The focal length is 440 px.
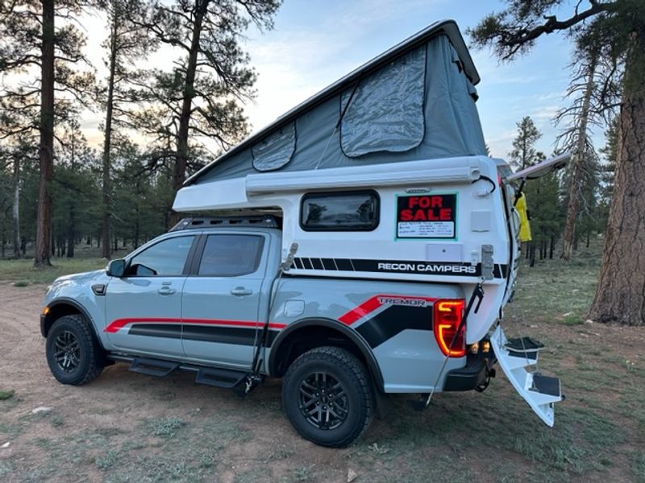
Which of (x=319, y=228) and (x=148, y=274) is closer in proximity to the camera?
(x=319, y=228)

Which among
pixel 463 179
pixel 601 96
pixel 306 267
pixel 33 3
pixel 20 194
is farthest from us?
pixel 20 194

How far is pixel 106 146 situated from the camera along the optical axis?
24250 mm

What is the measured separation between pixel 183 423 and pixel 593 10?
9.05 metres

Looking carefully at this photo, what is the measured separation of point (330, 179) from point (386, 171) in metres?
0.49

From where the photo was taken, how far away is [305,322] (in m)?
3.65

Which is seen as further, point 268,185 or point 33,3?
point 33,3

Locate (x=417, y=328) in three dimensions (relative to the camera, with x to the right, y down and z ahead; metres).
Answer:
(0.71, 0.65, 3.28)

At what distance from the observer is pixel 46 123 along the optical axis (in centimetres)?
1622

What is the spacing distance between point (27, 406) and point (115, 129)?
2328 centimetres

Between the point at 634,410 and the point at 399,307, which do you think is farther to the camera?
the point at 634,410

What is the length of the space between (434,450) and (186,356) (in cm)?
244

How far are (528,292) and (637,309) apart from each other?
5.03 meters

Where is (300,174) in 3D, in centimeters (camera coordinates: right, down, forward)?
(-20, -61, 396)

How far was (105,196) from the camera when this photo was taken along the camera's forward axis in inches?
947

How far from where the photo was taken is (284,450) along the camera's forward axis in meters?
3.51

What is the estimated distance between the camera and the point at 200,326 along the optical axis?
165 inches

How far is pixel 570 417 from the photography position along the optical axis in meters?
4.15

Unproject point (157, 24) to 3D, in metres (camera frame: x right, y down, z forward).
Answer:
(-5.94, -7.82, 15.78)

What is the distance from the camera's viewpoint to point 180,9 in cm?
1555

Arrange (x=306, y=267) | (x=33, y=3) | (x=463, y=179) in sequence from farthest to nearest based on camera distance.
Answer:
1. (x=33, y=3)
2. (x=306, y=267)
3. (x=463, y=179)

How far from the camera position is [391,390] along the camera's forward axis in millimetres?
3359

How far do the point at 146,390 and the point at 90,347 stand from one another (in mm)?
776
